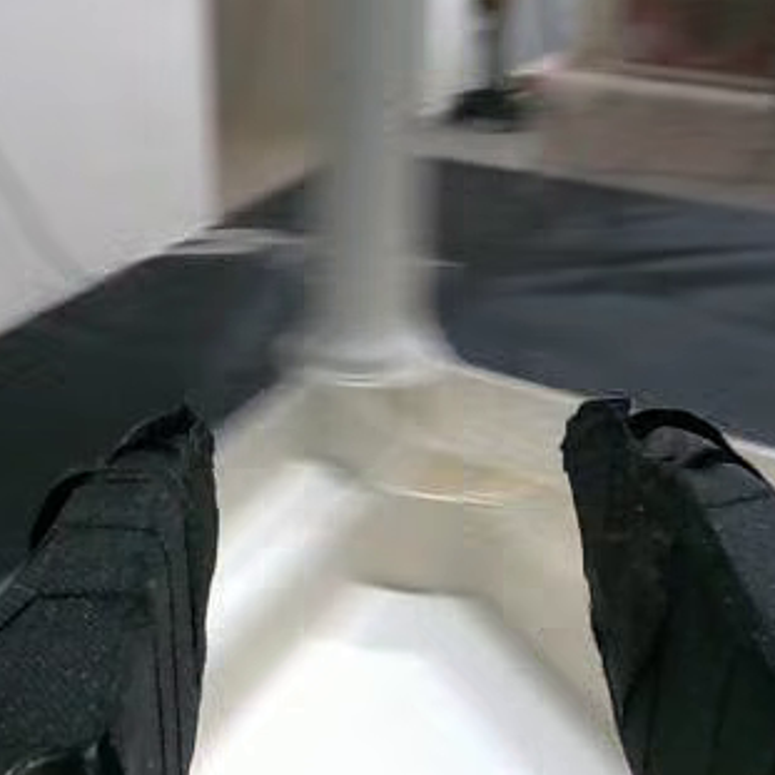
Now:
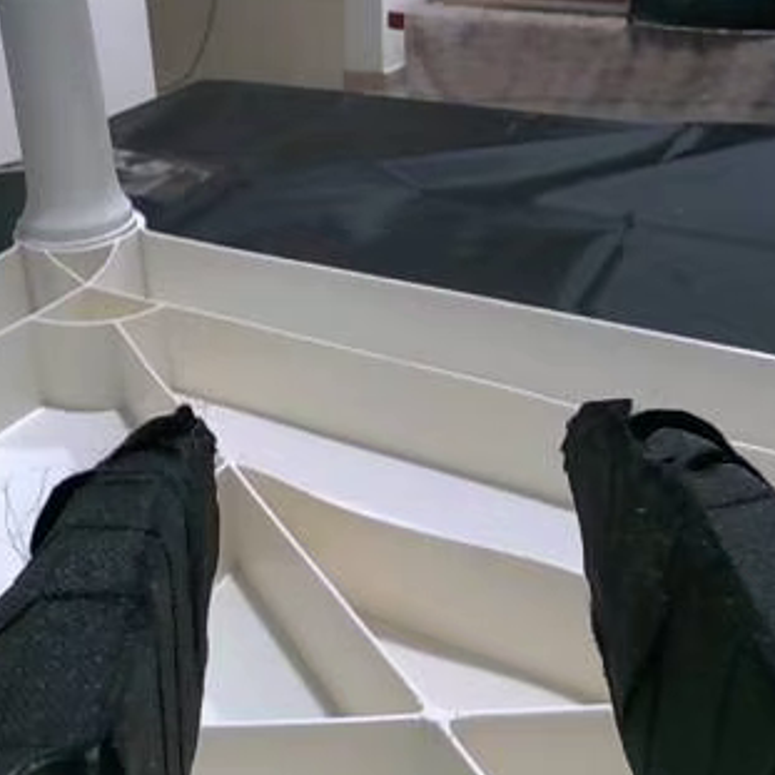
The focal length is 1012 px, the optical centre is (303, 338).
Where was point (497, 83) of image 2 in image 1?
[630, 156]
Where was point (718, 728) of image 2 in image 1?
on the gripper
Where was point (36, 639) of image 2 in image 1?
on the gripper
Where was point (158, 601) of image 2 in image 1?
on the gripper
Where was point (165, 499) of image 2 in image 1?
on the gripper
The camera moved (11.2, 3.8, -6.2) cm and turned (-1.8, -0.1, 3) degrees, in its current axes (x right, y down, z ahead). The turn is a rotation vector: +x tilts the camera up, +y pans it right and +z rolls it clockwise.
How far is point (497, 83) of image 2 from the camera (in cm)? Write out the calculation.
Same point in image 1: (630, 156)
Lens distortion: small
Corrected for the turn = (630, 156) rotated by (1.8, 0.1, -3) degrees = (623, 106)
Disparity in x = 623 - 497 = 126 px
Pixels from centre = 623 - 303 = 320 px
Depth = (focal length · move right - pixels from centre · move ahead) / disparity = (1012 · 11.2 - 320 · (-6.2)) / 126 = (11334.4 - (-1984)) / 126 = 13318.4 / 126 = 105.7 cm
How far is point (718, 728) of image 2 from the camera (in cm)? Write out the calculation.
Same point in image 1: it moves with the camera, so can't triangulate
Depth by eye ≈ 6.9 cm
